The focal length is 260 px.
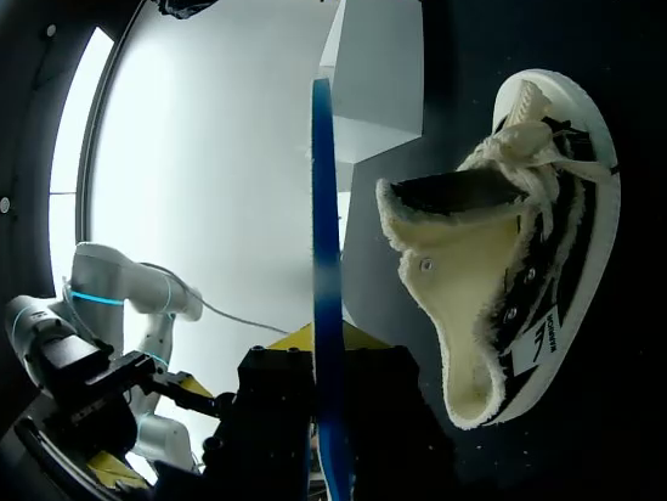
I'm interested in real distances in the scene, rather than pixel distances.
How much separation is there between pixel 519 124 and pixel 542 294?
80mm

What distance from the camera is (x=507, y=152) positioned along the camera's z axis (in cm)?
9.0

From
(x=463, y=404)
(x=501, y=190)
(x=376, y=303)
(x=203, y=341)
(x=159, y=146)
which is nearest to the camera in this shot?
(x=501, y=190)

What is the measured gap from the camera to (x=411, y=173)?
0.37 metres

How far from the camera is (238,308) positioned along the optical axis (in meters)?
1.58

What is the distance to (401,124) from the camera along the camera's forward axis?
1.072ft

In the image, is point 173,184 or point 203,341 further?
point 203,341

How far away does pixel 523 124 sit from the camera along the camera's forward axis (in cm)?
8.3

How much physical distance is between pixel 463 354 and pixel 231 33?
200.0 cm

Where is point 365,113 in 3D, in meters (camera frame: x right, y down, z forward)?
(0.044, -0.187, 0.314)

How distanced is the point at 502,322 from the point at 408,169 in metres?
0.33

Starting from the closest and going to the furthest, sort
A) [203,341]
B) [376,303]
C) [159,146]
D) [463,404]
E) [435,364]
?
[463,404] < [435,364] < [376,303] < [159,146] < [203,341]

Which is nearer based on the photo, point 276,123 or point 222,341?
point 276,123

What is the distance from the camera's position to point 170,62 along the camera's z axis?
1.14 m

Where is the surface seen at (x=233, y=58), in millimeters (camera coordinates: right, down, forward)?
(-649, -1230, 1224)

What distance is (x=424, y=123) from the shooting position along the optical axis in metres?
0.33

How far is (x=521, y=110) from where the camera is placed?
3.53 inches

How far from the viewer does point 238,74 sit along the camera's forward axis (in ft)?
4.14

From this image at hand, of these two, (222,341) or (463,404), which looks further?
(222,341)

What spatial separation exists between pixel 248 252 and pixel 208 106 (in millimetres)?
976

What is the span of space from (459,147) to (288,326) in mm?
1624

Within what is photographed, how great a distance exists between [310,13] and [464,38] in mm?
1732

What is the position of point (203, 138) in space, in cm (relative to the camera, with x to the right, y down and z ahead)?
(-80.7, -68.4, 132.7)
